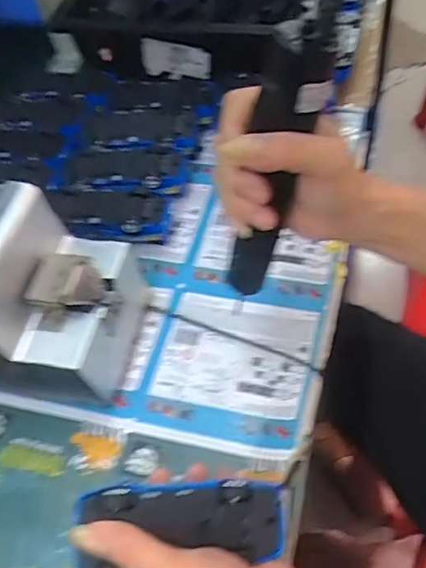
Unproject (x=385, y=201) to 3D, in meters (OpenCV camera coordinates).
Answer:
(0.119, -0.056, 0.356)

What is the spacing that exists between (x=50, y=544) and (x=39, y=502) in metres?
0.035

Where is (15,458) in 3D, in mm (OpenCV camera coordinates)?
(-166, 148, 453)

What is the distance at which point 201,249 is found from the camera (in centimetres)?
55.1

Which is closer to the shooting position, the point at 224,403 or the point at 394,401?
the point at 224,403

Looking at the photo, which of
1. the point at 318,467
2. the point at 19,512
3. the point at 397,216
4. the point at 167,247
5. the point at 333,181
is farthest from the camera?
the point at 318,467

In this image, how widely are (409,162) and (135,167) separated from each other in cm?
119.4

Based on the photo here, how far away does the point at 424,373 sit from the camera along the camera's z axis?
26.33 inches

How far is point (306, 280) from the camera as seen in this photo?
1.666 ft

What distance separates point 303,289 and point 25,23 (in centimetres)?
64.9

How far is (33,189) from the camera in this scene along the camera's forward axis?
43.0cm

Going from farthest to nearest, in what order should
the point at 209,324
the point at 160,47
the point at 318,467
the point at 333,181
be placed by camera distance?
the point at 318,467 > the point at 160,47 > the point at 209,324 > the point at 333,181

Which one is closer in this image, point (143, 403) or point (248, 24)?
point (143, 403)

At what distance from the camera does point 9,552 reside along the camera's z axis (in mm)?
412

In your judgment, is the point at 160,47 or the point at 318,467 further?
the point at 318,467

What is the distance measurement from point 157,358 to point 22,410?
0.417ft

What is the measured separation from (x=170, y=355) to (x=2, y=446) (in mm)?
163

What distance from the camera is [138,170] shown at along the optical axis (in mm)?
575

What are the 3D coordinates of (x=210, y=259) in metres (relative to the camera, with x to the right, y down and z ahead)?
(-0.001, -0.024, 0.542)

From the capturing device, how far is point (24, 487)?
0.438 meters

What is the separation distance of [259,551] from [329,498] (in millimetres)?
761

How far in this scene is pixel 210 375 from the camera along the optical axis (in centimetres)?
46.6

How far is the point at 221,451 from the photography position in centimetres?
42.7
